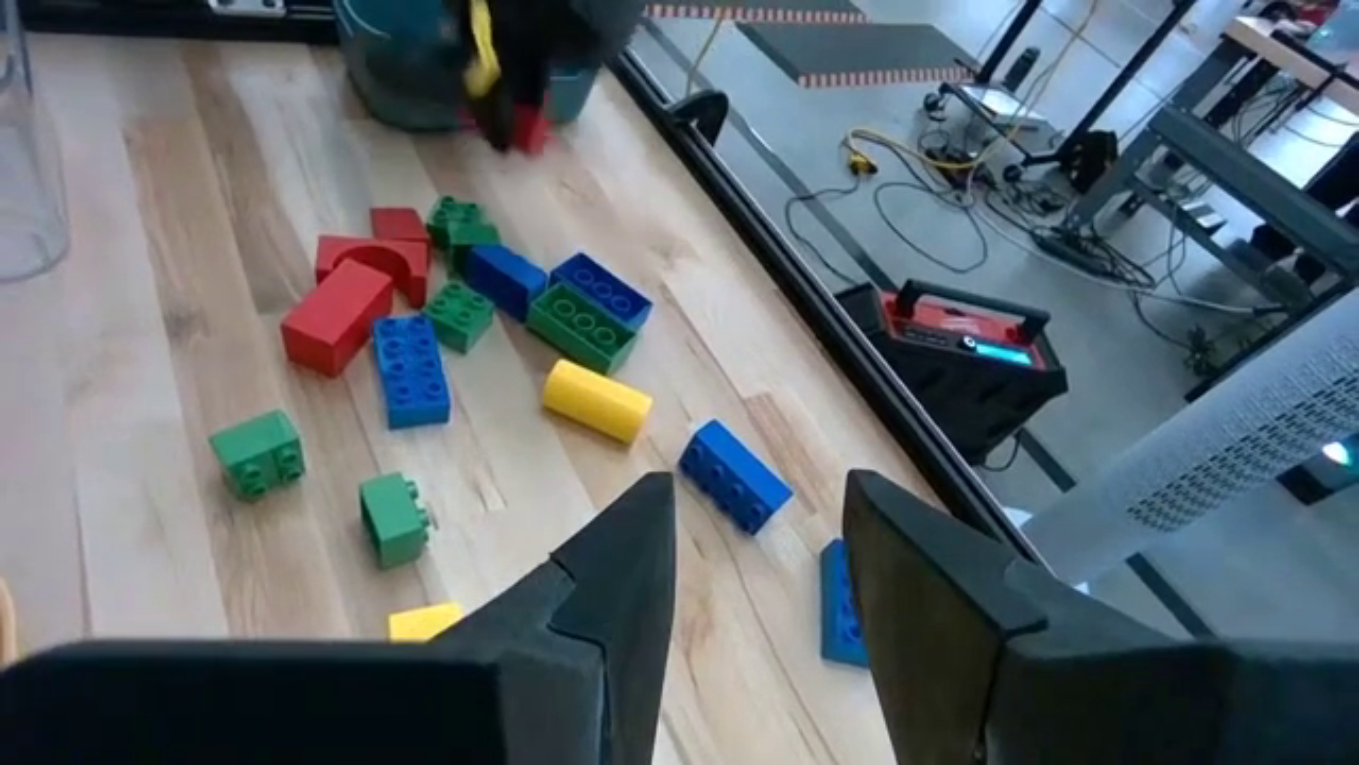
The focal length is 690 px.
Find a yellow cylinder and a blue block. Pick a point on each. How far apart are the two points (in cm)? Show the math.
Yellow cylinder: pixel (610, 406), depth: about 40.0 cm
Blue block: pixel (718, 464), depth: about 39.5 cm
Difference in the image plane: about 7.0 cm
Depth difference = 40.0 - 39.5 = 0.5 cm
Total distance = sqrt(difference in the image plane^2 + depth difference^2) = sqrt(7.0^2 + 0.5^2) = 7.0 cm
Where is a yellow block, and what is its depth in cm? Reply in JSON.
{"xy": [413, 625], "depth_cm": 28.9}
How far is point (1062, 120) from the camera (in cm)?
345.0
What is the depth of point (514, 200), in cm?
52.6
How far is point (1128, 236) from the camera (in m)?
3.15
